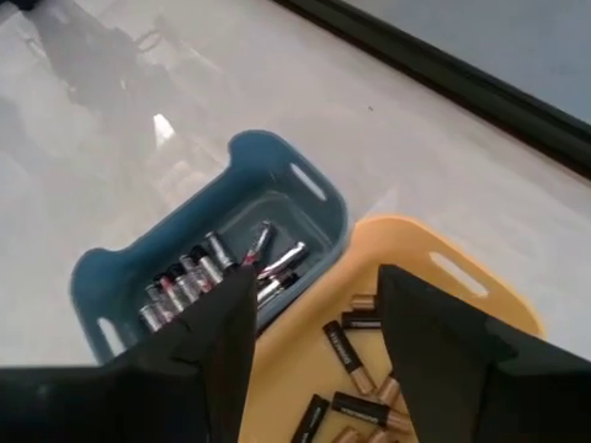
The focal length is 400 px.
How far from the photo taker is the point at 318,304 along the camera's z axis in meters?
0.23

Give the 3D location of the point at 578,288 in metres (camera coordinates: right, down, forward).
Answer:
(0.159, 0.038, 0.228)

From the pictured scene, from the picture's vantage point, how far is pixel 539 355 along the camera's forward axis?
61mm

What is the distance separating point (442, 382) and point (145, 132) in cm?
34.3

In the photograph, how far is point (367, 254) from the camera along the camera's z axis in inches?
8.95

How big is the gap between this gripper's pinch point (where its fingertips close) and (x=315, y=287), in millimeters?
110

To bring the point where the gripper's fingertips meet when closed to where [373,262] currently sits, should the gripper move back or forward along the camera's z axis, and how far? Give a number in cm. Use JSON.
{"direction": "forward", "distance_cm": 12.8}

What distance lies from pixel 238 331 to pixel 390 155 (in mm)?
236

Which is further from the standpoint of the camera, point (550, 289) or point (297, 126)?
point (297, 126)

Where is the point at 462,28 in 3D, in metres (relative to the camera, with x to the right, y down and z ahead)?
(0.134, -0.155, 0.323)

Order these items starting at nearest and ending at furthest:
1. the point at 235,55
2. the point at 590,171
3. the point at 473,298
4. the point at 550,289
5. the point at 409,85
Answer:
the point at 473,298 → the point at 550,289 → the point at 590,171 → the point at 409,85 → the point at 235,55

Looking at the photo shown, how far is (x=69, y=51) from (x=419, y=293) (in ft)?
1.63

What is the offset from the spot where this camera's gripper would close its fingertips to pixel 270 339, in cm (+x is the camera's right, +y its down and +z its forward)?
(-2.0, 4.6, 10.8)

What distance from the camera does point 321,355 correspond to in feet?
0.78

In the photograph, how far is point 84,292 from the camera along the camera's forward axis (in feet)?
0.76

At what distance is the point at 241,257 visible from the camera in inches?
10.78

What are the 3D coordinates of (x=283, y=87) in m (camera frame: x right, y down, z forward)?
(-0.010, -0.115, 0.341)

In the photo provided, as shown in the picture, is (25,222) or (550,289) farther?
(25,222)

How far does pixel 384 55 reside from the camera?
325 mm

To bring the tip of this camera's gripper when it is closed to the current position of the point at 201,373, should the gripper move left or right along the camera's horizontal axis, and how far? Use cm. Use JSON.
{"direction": "left", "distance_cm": 2.0}

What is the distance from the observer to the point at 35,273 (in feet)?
1.03

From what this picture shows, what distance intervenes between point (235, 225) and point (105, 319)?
0.10m

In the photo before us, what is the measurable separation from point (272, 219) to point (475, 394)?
8.89 inches

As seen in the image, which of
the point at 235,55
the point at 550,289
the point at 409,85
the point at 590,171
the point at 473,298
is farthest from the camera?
the point at 235,55

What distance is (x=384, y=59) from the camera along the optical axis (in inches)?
12.89

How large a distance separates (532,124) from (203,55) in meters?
0.29
